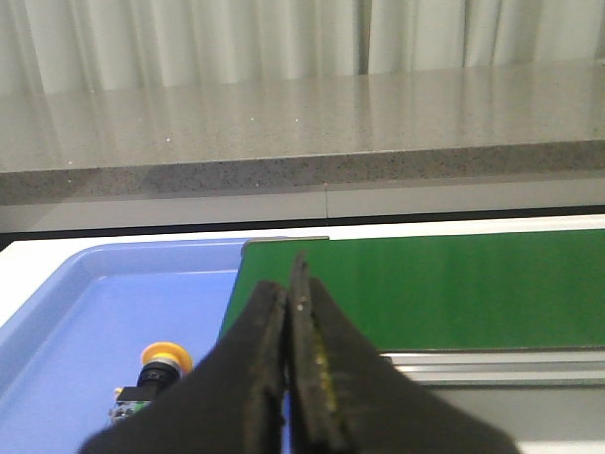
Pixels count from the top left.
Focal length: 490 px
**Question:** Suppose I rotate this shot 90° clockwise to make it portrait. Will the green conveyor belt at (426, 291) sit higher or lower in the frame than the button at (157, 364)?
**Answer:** lower

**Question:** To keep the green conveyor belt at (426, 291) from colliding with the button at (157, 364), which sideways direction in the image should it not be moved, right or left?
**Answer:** left

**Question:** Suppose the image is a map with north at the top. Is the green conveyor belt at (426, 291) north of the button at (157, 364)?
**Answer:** yes

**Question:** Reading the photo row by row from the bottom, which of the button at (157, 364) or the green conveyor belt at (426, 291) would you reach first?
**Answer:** the button

